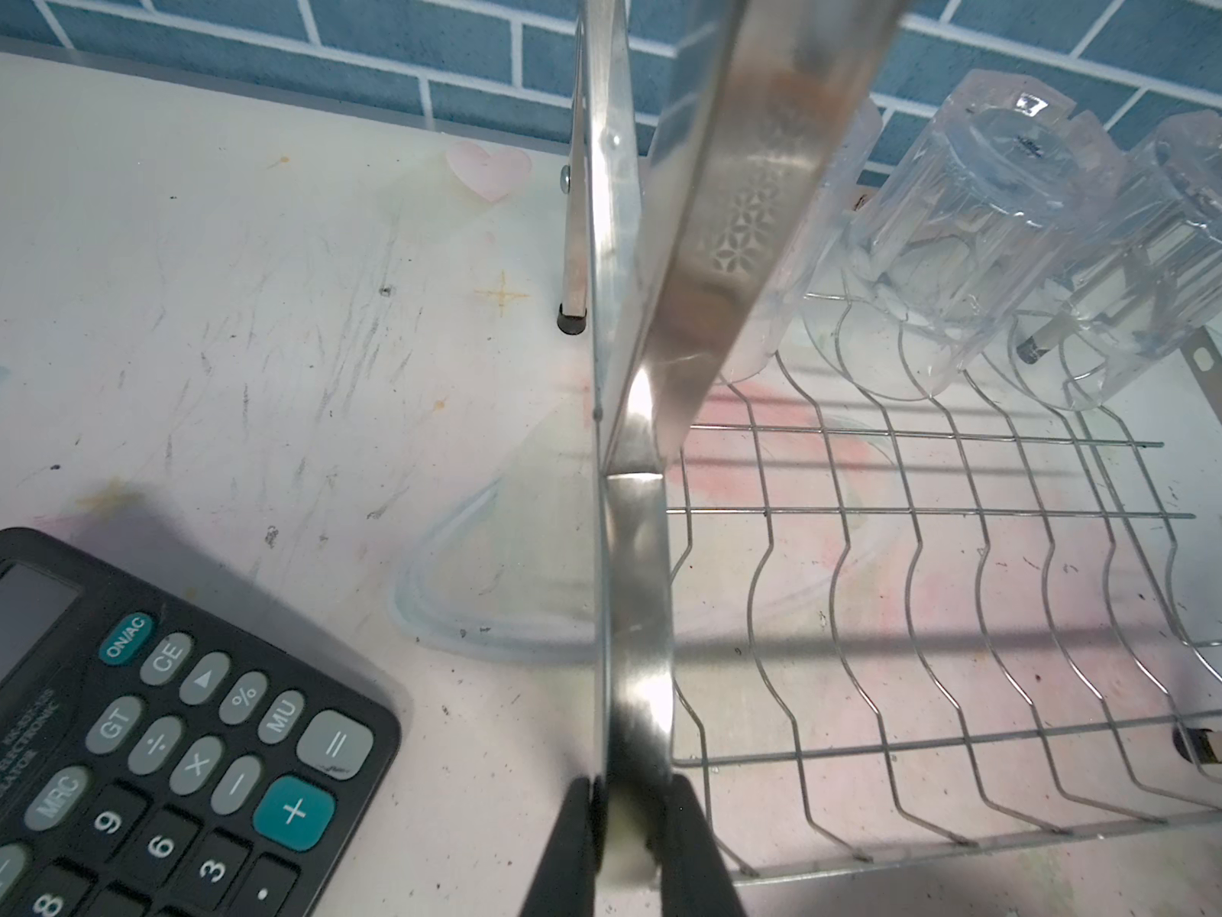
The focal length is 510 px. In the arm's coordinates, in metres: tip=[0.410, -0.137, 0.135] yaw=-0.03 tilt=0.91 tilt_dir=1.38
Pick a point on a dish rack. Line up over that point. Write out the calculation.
Dish rack: pixel (917, 673)
Where the gripper would land: (622, 800)
Error right in the image ≈ 0.170 m
Error up in the image ≈ 0.038 m
Image right, in the arm's axes = (cos(yaw), sin(yaw)) = (cos(-0.03), sin(-0.03)) = (1.000, -0.030)
Image up, in the arm's axes = (-sin(yaw), cos(yaw)) = (0.030, 1.000)
Move = error right × image right + error up × image up = 0.170 × (1.000, -0.030) + 0.038 × (0.030, 1.000) = (0.171, 0.033) m
New position = tip + move = (0.410, -0.137) + (0.171, 0.033) = (0.581, -0.104) m
Length of the move = √(0.171² + 0.033²) = 0.174 m
Lined up before moving (within 0.02 m)? 0.174 ≥ 0.02, so no
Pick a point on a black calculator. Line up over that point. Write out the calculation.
Black calculator: pixel (143, 766)
Where the gripper would land: (622, 800)
Error right in the image ≈ -0.137 m
Error up in the image ≈ 0.006 m
Image right, in the arm's axes = (cos(yaw), sin(yaw)) = (cos(-0.03), sin(-0.03)) = (1.000, -0.030)
Image up, in the arm's axes = (-sin(yaw), cos(yaw)) = (0.030, 1.000)
Move = error right × image right + error up × image up = -0.137 × (1.000, -0.030) + 0.006 × (0.030, 1.000) = (-0.137, 0.010) m
New position = tip + move = (0.410, -0.137) + (-0.137, 0.010) = (0.273, -0.127) m
Length of the move = √((-0.137)² + 0.010²) = 0.137 m
Lined up before moving (within 0.02 m)? 0.137 ≥ 0.02, so no
